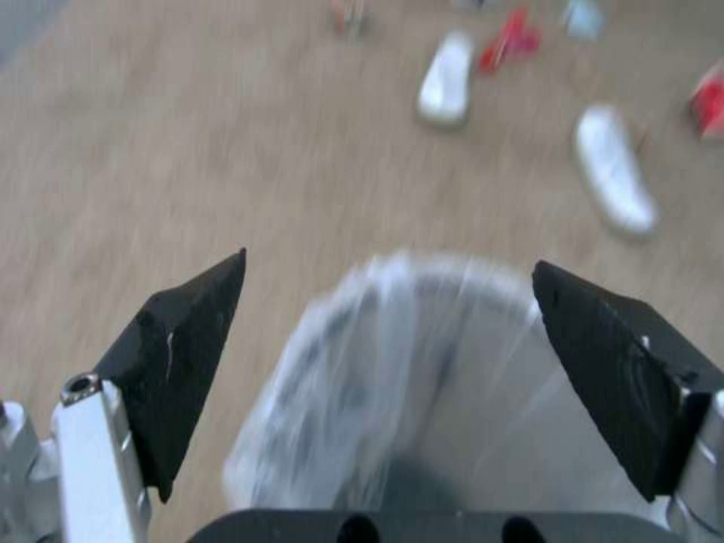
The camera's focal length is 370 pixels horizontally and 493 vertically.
| the point at [227, 200] depth (from camera) | 62.1 cm |
| deeper of the point at [177, 231] and the point at [224, 456] | the point at [177, 231] |
| straight-line distance the point at [177, 231] to the point at [227, 200] | 8.7 cm |
